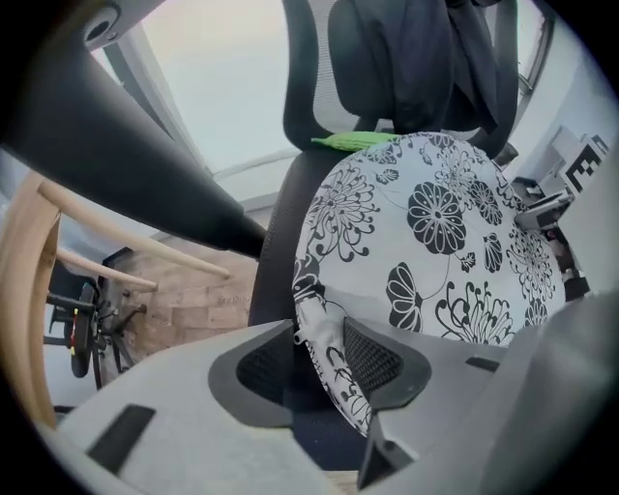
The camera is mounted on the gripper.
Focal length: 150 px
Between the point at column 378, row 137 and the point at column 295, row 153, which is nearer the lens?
That's the point at column 378, row 137.
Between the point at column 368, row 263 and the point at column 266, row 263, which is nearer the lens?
That's the point at column 368, row 263.
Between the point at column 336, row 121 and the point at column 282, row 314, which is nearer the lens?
That's the point at column 282, row 314.
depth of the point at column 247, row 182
Looks like 78.1 centimetres.
